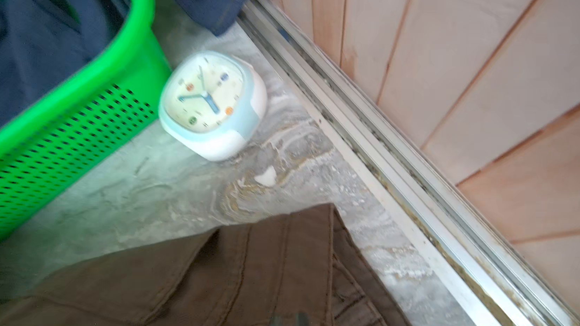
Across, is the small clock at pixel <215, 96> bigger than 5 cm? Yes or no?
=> yes
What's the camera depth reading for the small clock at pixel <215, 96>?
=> The picture puts the small clock at pixel <215, 96> at a depth of 22.8 cm.
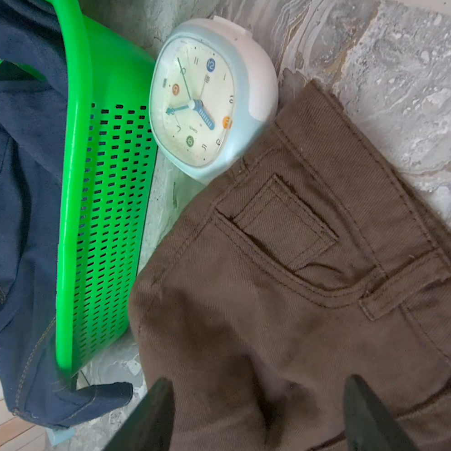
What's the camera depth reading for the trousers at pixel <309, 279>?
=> The picture puts the trousers at pixel <309, 279> at a depth of 19.9 cm.
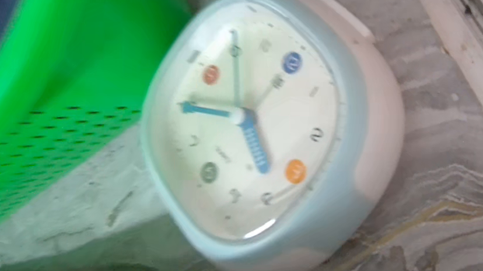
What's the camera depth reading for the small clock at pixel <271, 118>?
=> The picture puts the small clock at pixel <271, 118> at a depth of 14.4 cm.
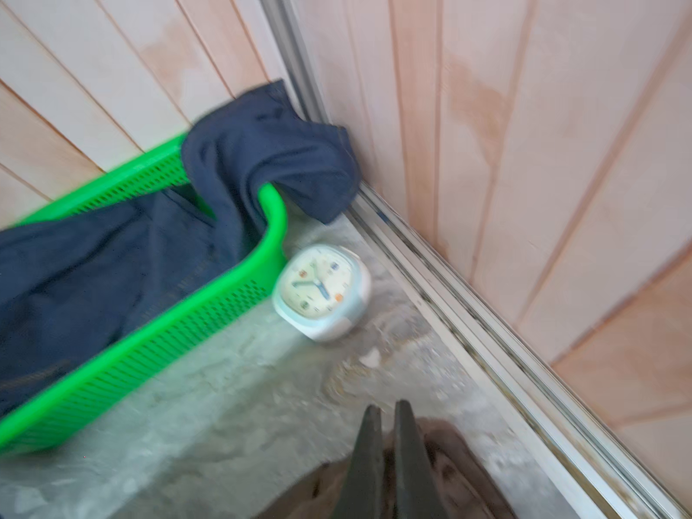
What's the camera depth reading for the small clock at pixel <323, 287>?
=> The picture puts the small clock at pixel <323, 287> at a depth of 31.3 cm.
